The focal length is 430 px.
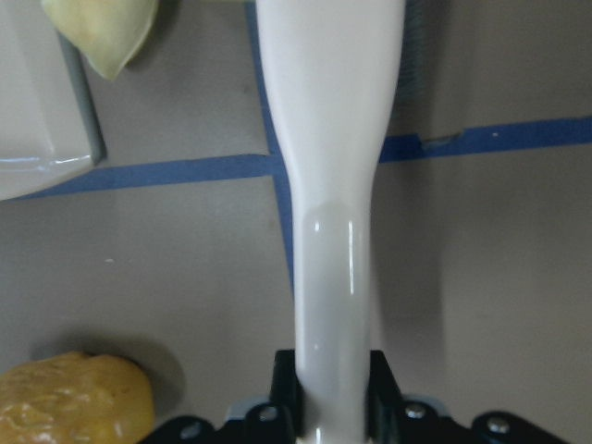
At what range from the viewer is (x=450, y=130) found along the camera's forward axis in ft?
0.528

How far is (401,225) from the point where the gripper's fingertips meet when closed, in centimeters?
6.8

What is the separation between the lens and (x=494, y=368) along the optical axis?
0.195m

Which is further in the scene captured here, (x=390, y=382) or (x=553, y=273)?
(x=553, y=273)

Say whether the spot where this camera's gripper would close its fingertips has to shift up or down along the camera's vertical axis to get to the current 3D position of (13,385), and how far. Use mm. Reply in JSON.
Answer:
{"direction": "down", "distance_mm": 21}

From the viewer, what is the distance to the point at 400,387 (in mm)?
208

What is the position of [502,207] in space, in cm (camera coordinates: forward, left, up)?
(16.8, -7.9, 0.5)

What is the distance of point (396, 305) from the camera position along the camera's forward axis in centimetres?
19.2

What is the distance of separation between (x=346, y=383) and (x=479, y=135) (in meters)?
0.103

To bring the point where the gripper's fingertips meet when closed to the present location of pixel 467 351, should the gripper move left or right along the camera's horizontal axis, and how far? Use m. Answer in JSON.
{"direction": "right", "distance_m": 0.065}

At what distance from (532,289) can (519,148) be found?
0.061 meters

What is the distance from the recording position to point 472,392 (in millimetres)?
202

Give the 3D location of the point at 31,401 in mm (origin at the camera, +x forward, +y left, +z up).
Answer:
(199, 126, -86)

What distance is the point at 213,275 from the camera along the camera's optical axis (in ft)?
0.667

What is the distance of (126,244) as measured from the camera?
8.11 inches

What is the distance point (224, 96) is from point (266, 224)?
56 millimetres

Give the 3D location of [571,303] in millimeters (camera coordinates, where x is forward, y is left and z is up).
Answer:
(177, -112, -35)

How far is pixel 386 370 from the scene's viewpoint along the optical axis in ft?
0.460

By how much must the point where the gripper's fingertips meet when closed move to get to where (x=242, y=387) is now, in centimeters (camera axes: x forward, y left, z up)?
(6.7, 4.2, -2.9)

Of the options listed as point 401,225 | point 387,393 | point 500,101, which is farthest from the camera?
point 401,225

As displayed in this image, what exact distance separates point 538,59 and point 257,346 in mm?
172

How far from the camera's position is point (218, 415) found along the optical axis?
0.238m

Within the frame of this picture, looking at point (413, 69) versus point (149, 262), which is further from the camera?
point (149, 262)

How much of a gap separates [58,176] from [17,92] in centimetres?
3.9

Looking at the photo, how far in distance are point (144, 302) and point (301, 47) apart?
162mm

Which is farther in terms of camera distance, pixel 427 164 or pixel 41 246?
pixel 41 246

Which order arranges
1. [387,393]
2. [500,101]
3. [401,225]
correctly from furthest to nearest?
[401,225] > [500,101] > [387,393]
